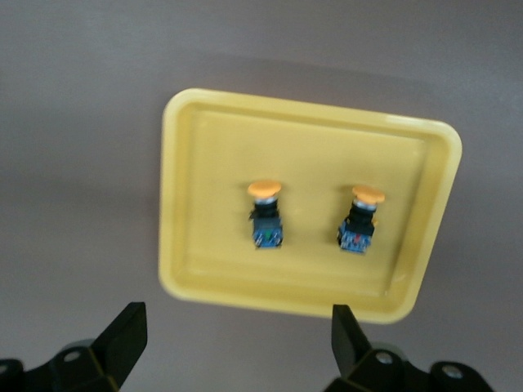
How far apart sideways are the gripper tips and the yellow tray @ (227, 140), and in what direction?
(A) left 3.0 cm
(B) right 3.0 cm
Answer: A
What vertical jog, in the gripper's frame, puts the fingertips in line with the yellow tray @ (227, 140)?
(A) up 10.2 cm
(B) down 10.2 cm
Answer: A
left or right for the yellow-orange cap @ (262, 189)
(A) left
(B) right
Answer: B
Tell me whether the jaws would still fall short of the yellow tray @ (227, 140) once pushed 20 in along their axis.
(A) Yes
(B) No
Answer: B
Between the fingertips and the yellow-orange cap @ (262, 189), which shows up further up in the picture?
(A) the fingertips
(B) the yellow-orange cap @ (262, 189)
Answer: B
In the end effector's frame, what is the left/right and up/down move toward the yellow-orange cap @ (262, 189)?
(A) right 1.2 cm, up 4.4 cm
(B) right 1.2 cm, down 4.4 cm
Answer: A
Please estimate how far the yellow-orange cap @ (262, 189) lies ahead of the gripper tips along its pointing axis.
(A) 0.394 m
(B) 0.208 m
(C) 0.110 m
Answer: B
